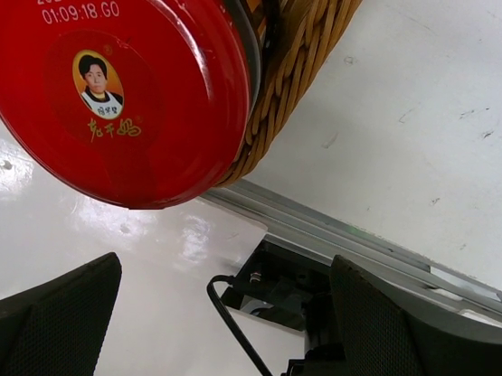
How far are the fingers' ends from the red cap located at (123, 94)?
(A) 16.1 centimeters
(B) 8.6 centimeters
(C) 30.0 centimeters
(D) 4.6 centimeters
(B)
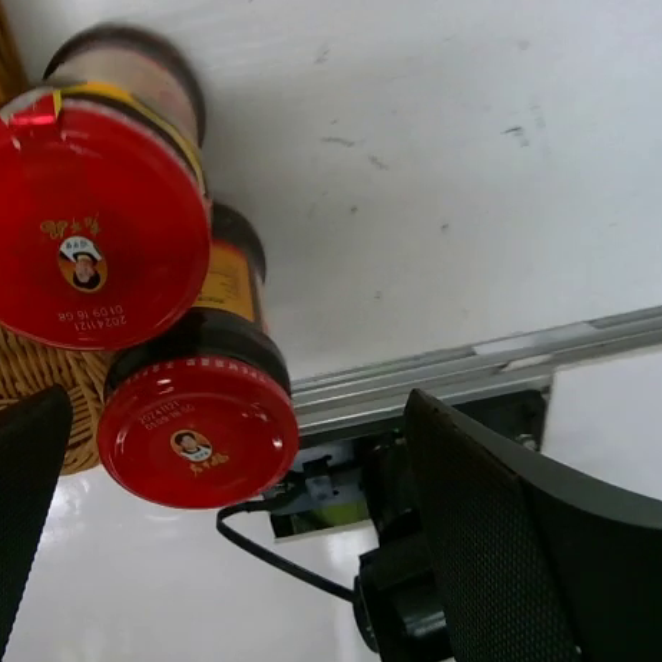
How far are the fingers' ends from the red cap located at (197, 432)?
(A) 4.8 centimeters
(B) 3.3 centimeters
(B)
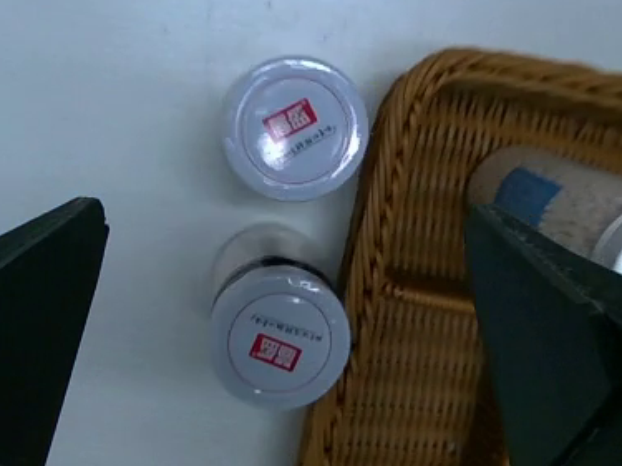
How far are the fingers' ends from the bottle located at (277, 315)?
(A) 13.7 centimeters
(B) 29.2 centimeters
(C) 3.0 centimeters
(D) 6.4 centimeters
(A)
